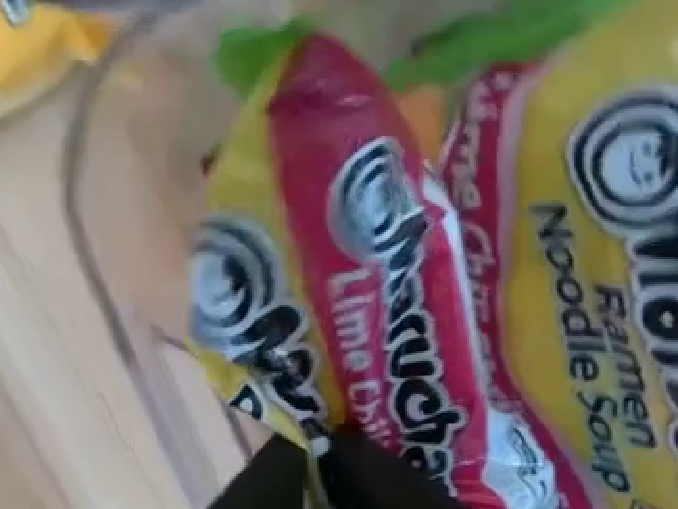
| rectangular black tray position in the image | not in view |
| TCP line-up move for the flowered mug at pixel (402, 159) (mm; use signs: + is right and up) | flowered mug not found |
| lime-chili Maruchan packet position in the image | (408, 287) |
